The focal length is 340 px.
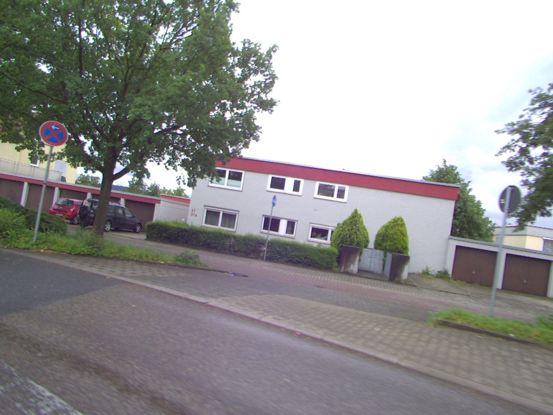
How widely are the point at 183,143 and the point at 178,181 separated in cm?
218

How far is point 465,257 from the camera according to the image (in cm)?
2002

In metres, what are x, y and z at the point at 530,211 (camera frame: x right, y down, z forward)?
(6.55, 0.10, 8.75)

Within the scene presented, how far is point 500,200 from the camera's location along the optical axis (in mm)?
7367

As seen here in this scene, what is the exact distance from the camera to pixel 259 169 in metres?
22.7

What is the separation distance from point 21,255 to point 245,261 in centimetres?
994

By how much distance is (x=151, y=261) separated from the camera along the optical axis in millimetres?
10222

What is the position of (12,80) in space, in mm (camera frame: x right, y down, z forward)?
(-7668, -3550, 10088)

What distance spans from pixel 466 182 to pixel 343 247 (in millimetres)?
17161

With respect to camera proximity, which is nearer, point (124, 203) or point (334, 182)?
point (334, 182)

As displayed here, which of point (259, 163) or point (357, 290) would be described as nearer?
point (357, 290)

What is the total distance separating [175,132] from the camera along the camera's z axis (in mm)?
12201

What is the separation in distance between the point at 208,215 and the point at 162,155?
9016mm

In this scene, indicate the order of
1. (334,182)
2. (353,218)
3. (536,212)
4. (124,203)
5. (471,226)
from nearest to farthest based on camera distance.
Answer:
(536,212) < (353,218) < (334,182) < (124,203) < (471,226)

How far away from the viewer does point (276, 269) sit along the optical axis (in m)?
14.9

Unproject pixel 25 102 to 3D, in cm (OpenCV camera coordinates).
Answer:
(-995, -400, 1372)

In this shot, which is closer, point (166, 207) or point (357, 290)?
point (357, 290)

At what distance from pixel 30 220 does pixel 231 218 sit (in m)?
13.5

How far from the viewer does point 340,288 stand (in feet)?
41.1

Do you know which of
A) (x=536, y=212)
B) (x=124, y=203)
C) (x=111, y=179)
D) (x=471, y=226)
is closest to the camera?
(x=536, y=212)

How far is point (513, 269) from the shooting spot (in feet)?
64.0

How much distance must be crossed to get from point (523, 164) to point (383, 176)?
35.7 ft

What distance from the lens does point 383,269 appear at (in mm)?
18374
